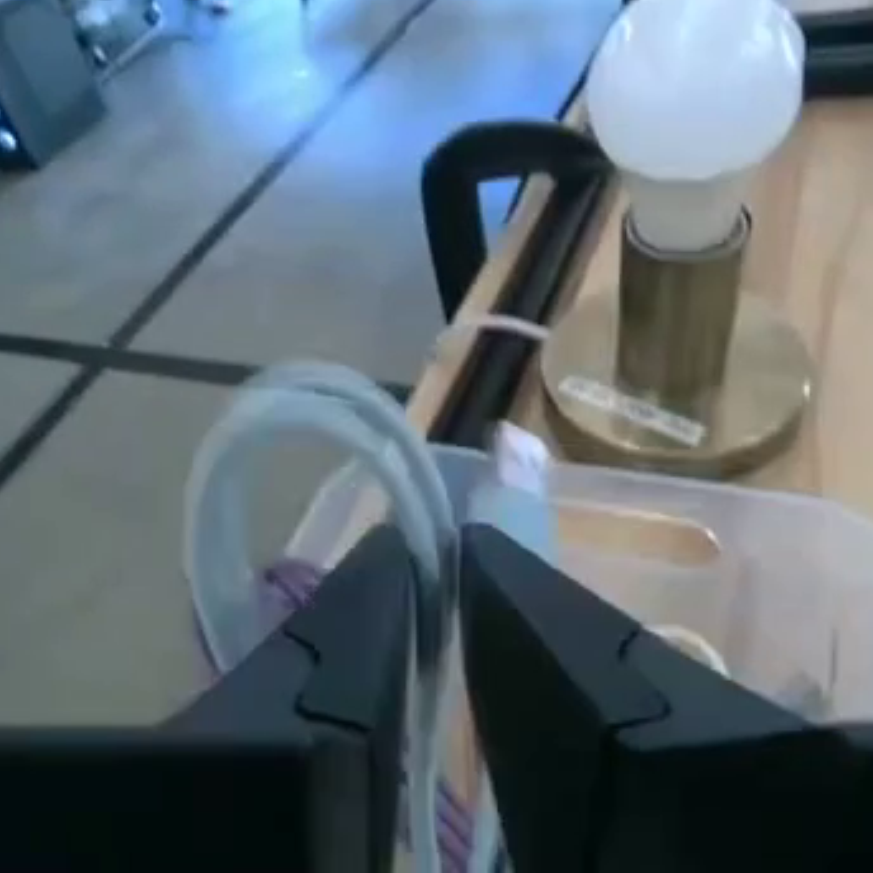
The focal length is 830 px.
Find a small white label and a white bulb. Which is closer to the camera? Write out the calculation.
Small white label: at (577, 389), depth ≈ 30.9 cm
White bulb: at (701, 52), depth ≈ 21.9 cm
Comparison: 21.9 < 30.9
Closer to the camera: white bulb
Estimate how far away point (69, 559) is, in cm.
159.3
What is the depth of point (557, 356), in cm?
32.3
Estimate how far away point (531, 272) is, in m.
0.377
